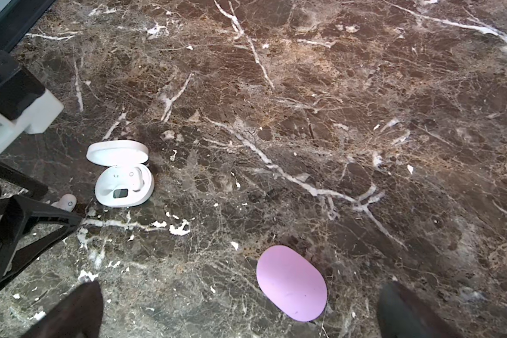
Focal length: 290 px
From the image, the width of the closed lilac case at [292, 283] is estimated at 41 millimeters.
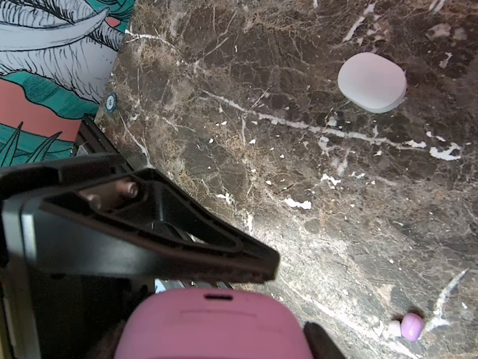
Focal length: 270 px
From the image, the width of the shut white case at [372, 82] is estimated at 61 millimeters.
